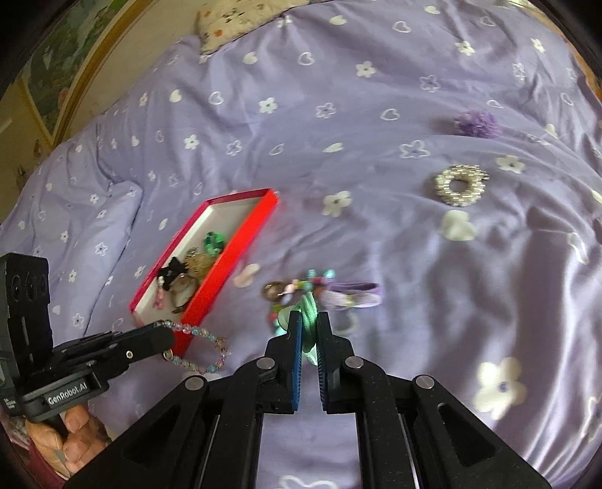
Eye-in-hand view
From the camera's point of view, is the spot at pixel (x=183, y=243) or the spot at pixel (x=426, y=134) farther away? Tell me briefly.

The spot at pixel (x=183, y=243).

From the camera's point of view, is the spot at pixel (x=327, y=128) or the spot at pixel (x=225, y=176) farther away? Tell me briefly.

The spot at pixel (x=225, y=176).

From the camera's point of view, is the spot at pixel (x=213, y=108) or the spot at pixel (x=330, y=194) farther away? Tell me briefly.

The spot at pixel (x=213, y=108).

